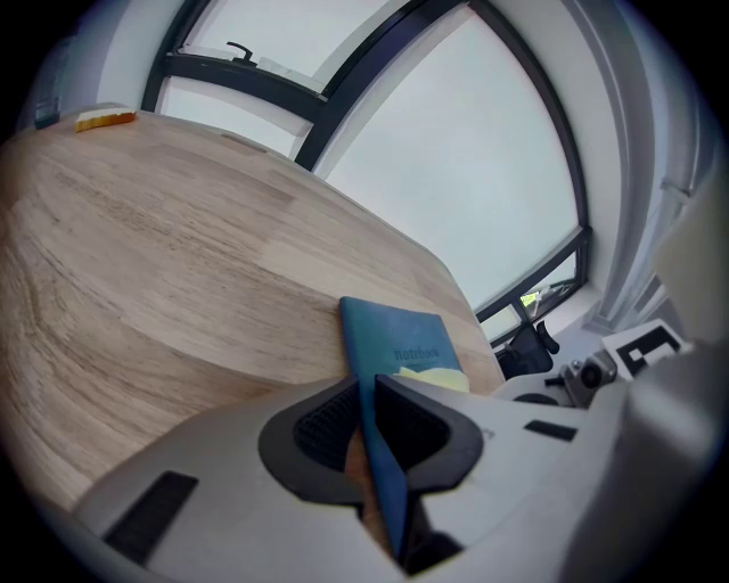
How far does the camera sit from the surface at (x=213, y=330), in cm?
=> 7.6
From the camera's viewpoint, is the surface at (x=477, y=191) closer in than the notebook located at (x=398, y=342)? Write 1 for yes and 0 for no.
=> 0
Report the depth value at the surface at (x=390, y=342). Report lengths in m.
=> 0.147
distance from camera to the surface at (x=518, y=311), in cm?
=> 138.1
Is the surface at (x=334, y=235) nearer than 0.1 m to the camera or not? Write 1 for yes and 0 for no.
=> 0
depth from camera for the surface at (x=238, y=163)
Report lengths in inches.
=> 7.6
